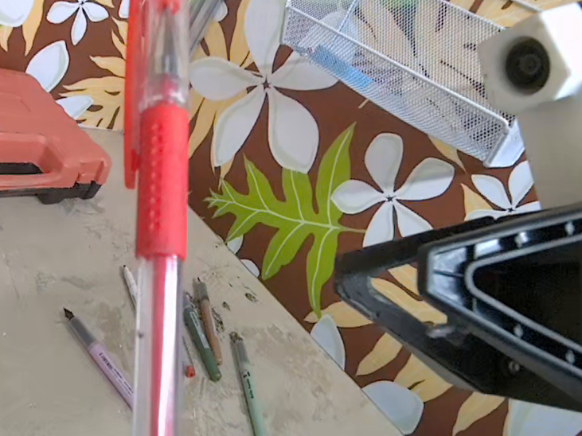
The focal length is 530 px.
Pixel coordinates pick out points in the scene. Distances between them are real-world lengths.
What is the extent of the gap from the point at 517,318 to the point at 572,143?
0.293ft

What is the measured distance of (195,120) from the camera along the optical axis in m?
0.853

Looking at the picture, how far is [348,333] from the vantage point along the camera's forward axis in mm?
764

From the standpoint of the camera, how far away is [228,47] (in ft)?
2.689

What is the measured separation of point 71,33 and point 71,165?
0.233m

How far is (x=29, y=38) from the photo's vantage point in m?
0.609

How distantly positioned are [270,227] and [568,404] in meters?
0.607

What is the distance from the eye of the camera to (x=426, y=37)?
2.294 feet

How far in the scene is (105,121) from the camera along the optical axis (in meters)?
0.824

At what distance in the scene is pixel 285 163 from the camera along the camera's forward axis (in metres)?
0.787

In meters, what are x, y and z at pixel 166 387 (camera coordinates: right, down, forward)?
(-0.023, 0.028, 0.094)

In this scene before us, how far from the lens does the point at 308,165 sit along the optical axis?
30.41 inches

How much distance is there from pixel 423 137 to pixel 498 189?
0.320 ft

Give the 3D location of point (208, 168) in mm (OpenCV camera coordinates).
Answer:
(-135, -75, 846)

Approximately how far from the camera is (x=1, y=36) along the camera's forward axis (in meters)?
0.572

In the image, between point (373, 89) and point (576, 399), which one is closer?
point (576, 399)

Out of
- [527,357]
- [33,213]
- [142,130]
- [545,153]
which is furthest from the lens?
[33,213]

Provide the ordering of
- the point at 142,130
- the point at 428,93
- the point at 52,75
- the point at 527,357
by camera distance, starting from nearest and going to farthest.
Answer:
the point at 142,130
the point at 527,357
the point at 428,93
the point at 52,75

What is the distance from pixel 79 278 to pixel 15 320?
95 millimetres

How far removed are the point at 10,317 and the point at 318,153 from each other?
48.1 centimetres

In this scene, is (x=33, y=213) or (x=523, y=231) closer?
(x=523, y=231)

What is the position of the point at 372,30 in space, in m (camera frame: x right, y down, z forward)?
(0.094, -0.224, 0.725)

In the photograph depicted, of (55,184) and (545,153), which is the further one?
(55,184)
